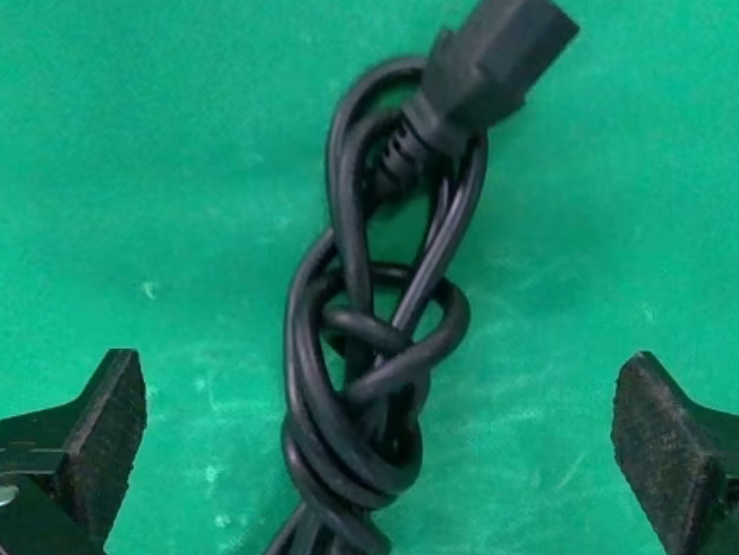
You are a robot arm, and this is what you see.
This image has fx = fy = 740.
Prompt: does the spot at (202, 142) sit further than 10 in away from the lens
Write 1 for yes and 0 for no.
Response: 0

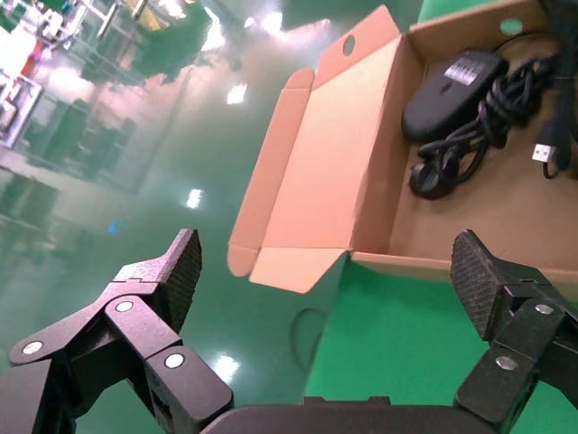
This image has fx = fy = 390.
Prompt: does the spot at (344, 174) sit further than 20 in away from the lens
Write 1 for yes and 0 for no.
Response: 0

